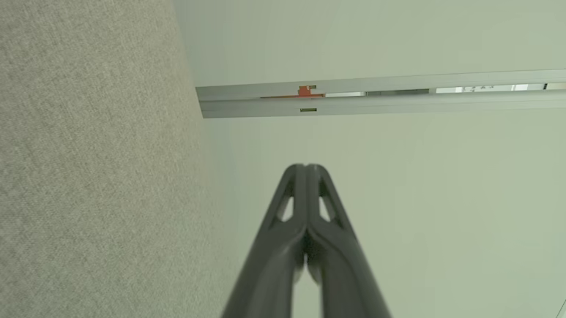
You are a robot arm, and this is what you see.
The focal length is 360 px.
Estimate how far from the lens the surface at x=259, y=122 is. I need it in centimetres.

78.3 cm

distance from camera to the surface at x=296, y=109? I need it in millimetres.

758 mm

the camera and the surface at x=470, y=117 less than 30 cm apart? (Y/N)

N

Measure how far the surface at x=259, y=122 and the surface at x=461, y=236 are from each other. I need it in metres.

0.602 m

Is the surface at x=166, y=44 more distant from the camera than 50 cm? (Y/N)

N

